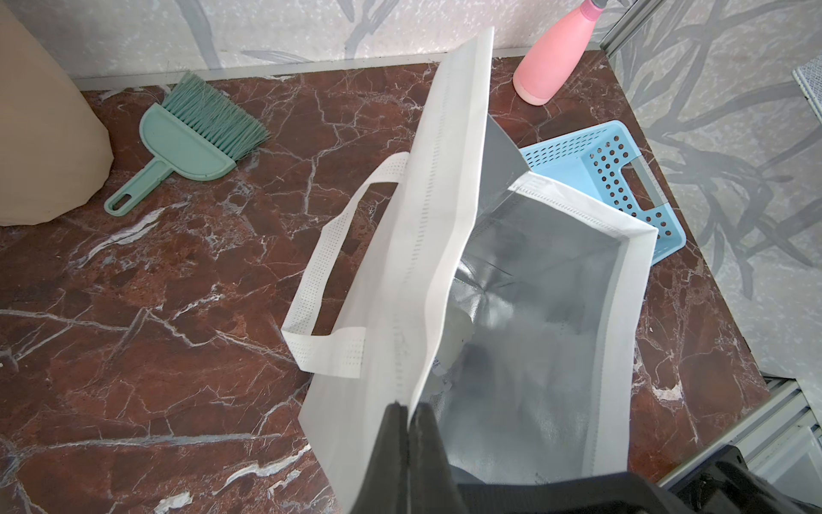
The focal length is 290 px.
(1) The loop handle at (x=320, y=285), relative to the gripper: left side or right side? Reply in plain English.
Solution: The side of the gripper that the loop handle at (x=320, y=285) is on is the left.
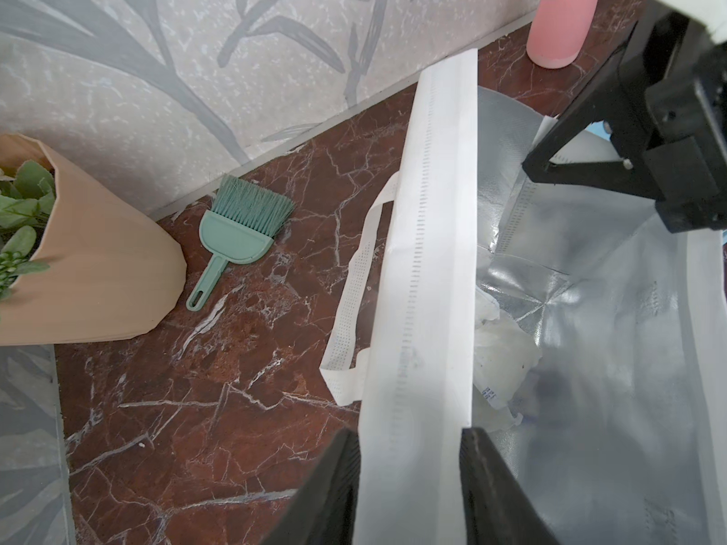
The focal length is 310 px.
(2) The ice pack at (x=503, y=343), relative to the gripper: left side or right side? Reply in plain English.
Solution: The side of the gripper that the ice pack at (x=503, y=343) is on is the right.
